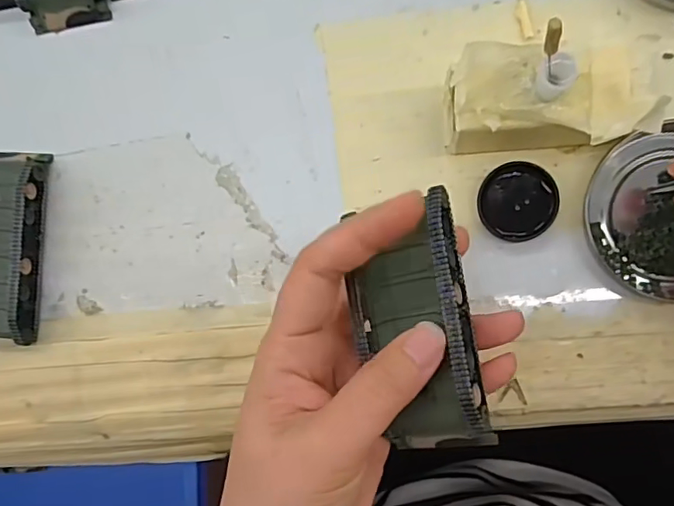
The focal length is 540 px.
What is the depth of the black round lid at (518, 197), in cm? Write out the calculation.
Edges: (476, 202), (559, 202)
Physical size ≈ 3.9 cm
Apparent size = 559 − 476 = 83 px
Depth = focal length × physical size / apparent size = 540 × 3.9 / 83 = 25.4 cm
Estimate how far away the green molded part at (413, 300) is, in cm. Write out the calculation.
Edges: (431, 188), (482, 445)
Physical size ≈ 10.0 cm
Apparent size = √((482 − 431)² + (445 − 188)²) = 262 px
Depth = focal length × physical size / apparent size = 540 × 10.0 / 262 = 20.6 cm
